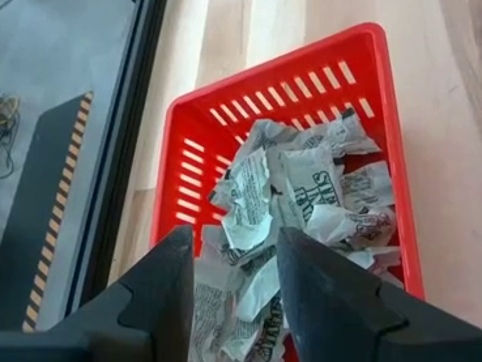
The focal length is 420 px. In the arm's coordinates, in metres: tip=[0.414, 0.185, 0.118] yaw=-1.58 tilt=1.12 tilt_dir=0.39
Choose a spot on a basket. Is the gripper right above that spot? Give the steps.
Basket: at (329, 77)
Going straight down, the gripper lands at: (378, 331)
Offset right in the picture ≈ 0.018 m (measured in the arm's xy plane; from this camera angle, the point appears left of the landing spot)
Offset up in the picture ≈ 0.102 m
Picture right, in the arm's axes = (cos(yaw), sin(yaw)) = (cos(-1.58), sin(-1.58)) = (-0.009, -1.000)
Picture up, in the arm's axes = (-sin(yaw), cos(yaw)) = (1.000, -0.009)
Move = offset right · picture right + offset up · picture up = 0.018 · (-0.009, -1.000) + 0.102 · (1.000, -0.009) = (0.102, -0.019) m
Goal = tip + move = (0.414, 0.185) + (0.102, -0.019) = (0.516, 0.166) m
Length of the move = √(0.102² + (-0.019)²) = 0.104 m
Lined up (within 0.02 m)? 0.104 ≥ 0.02, so no
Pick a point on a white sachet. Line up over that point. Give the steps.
White sachet: at (367, 182)
Going straight down, the gripper lands at: (378, 331)
Offset right in the picture ≈ 0.015 m (measured in the arm's xy plane; from this camera angle, the point appears left of the landing spot)
Offset up in the picture ≈ 0.060 m
Picture right, in the arm's axes = (cos(yaw), sin(yaw)) = (cos(-1.58), sin(-1.58)) = (-0.009, -1.000)
Picture up, in the arm's axes = (-sin(yaw), cos(yaw)) = (1.000, -0.009)
Move = offset right · picture right + offset up · picture up = 0.015 · (-0.009, -1.000) + 0.060 · (1.000, -0.009) = (0.060, -0.016) m
Goal = tip + move = (0.414, 0.185) + (0.060, -0.016) = (0.474, 0.169) m
Length of the move = √(0.060² + (-0.016)²) = 0.062 m
Lined up to begin with (within 0.02 m)? 0.062 ≥ 0.02, so no
